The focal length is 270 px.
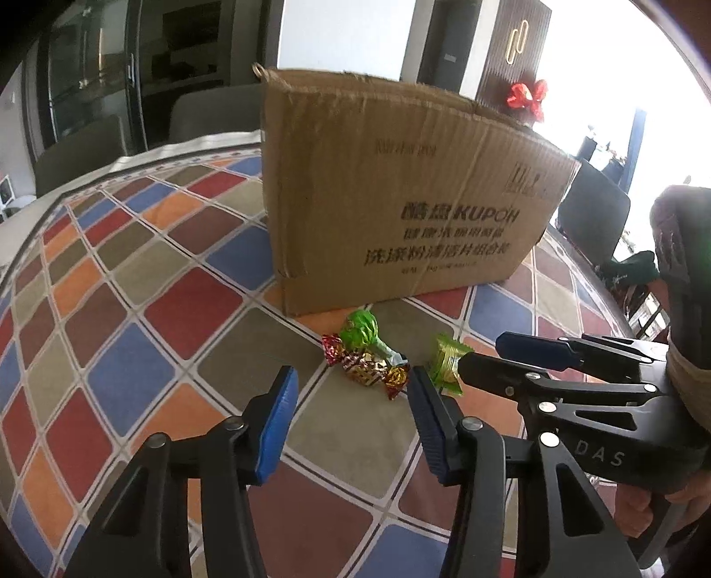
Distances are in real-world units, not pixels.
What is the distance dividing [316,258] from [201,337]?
4.00 inches

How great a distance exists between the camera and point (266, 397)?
90 millimetres

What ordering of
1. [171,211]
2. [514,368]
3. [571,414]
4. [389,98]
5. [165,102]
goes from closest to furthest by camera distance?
1. [571,414]
2. [389,98]
3. [514,368]
4. [171,211]
5. [165,102]

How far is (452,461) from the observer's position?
2.52 inches

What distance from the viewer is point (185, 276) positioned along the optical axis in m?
0.203

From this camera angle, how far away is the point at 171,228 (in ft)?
0.795

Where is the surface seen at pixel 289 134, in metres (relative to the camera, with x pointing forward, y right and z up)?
(0.091, -0.024, 0.066)

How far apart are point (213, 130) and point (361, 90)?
0.453 meters

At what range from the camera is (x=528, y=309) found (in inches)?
9.27

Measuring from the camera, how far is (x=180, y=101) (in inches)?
15.40

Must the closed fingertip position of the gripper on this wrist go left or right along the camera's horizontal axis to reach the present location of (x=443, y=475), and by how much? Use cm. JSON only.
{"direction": "right", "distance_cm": 2.6}

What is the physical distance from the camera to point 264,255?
23.1 centimetres

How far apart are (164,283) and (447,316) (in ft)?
0.794

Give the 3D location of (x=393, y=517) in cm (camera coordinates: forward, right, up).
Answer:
(11.7, 2.3, -11.9)

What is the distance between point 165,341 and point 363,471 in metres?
0.159

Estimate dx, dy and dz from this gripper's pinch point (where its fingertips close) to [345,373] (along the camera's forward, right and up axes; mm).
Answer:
(41, -4, -11)

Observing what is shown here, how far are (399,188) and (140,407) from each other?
20.6cm

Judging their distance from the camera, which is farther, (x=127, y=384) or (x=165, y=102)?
(x=165, y=102)

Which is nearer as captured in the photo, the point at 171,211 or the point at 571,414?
the point at 571,414

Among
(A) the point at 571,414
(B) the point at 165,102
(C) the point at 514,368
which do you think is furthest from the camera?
(B) the point at 165,102

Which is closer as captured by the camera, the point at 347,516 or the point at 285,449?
the point at 347,516

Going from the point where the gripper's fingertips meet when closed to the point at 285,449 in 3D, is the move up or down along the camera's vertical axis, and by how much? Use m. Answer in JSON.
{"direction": "down", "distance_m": 0.048}

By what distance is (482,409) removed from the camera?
165 millimetres

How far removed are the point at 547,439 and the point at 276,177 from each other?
144 mm

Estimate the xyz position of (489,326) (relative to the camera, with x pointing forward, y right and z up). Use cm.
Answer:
(21.4, 11.7, -2.0)

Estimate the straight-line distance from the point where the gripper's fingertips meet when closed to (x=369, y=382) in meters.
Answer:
0.038

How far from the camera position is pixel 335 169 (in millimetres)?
109
